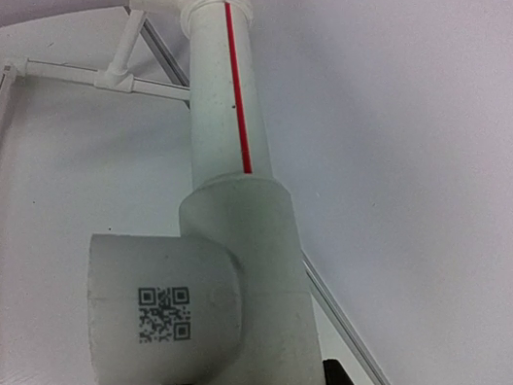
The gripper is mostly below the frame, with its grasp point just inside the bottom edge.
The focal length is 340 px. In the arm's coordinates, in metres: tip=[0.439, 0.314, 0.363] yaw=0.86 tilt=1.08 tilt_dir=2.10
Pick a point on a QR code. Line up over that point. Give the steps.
QR code: pixel (164, 316)
Going straight down, the gripper lands at: (121, 369)
Error right in the picture ≈ -0.041 m, ignoring height (the point only appears right of the landing spot because of the viewpoint)
Error up in the picture ≈ 0.009 m
Picture right, in the arm's axes = (cos(yaw), sin(yaw)) = (cos(0.86), sin(0.86)) = (0.652, 0.758)
Picture up, in the arm's axes = (-sin(yaw), cos(yaw)) = (-0.758, 0.652)
Move = error right * picture right + error up * picture up = -0.041 * (0.652, 0.758) + 0.009 * (-0.758, 0.652) = (-0.034, -0.025) m
Goal = tip + move = (0.439, 0.314) + (-0.034, -0.025) = (0.405, 0.289) m
Length of the move = sqrt((-0.034)^2 + (-0.025)^2) = 0.042 m
Lined up before moving (within 0.02 m)? 0.042 >= 0.02, so no
